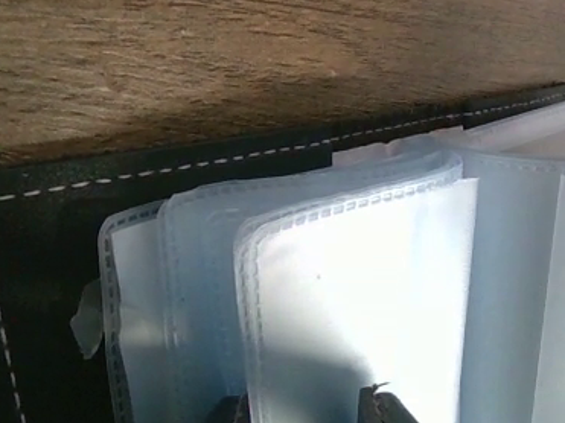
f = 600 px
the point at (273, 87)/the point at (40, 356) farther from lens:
the point at (273, 87)
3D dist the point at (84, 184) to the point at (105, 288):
0.5 in
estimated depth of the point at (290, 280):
3.1 in
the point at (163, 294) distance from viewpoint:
3.2 in
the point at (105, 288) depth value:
3.1 in
